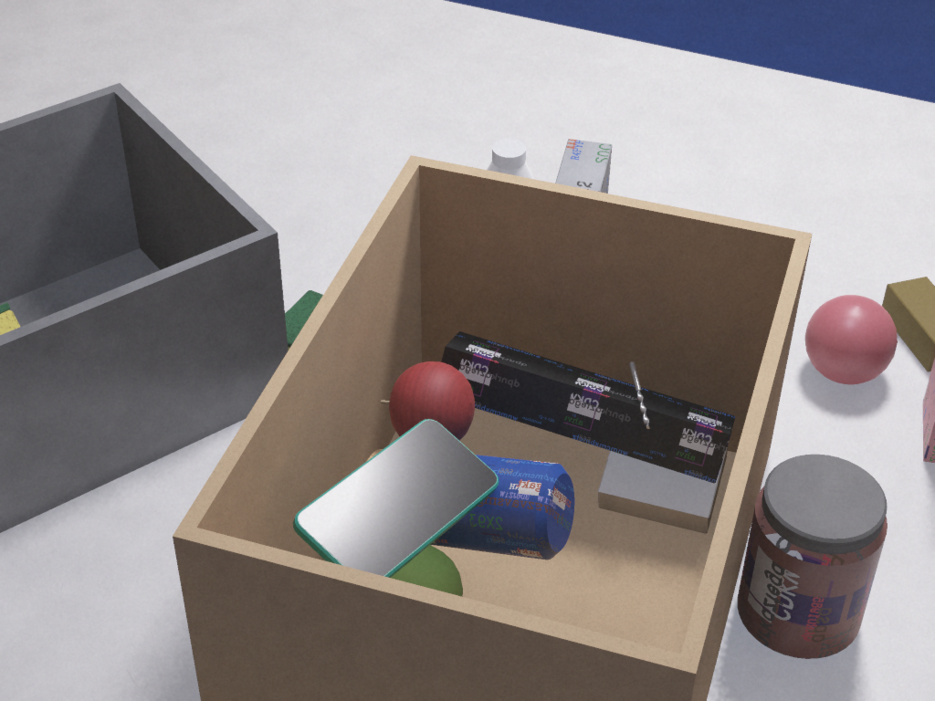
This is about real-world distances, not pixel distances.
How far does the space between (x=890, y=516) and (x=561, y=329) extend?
0.290 m

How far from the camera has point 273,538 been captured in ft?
3.331

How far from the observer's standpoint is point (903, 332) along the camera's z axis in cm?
134.0

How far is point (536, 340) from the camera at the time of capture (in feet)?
4.026

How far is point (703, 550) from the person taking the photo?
115.9cm

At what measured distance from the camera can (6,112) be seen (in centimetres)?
160.1

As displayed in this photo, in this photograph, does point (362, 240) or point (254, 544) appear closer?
point (254, 544)

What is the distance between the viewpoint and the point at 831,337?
1.259 metres

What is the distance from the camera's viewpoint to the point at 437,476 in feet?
3.341

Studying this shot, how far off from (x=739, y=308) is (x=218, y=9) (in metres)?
0.863

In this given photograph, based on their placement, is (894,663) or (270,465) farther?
(894,663)

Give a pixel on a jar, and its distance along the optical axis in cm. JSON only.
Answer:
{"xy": [812, 556], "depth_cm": 101.8}

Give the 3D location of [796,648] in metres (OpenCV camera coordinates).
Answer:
(0.228, 0.206, 1.076)

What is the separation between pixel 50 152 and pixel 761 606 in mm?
695

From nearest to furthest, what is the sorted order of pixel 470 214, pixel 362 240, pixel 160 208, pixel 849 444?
pixel 362 240 < pixel 470 214 < pixel 849 444 < pixel 160 208

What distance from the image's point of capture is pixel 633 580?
1137 mm

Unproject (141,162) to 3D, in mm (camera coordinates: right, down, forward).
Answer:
(-279, -161, 1331)

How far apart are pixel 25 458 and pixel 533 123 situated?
26.59 inches
